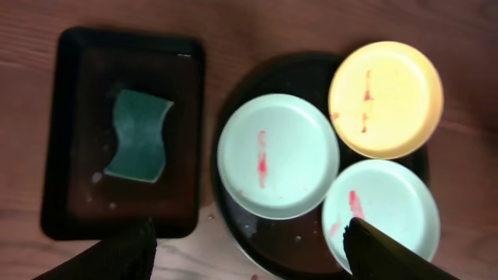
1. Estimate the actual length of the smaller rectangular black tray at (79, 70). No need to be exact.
Around 11 inches, longest side.
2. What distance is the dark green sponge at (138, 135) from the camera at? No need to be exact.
Depth: 13 inches.
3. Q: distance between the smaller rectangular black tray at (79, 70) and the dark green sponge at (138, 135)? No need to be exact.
5 inches or so.
